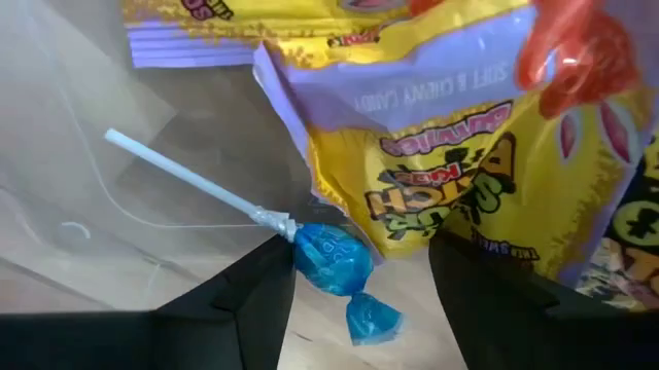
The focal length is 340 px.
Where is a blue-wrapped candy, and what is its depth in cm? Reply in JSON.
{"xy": [333, 256], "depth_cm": 9.5}
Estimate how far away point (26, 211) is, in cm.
9.6
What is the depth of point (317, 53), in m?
0.068
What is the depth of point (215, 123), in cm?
8.3
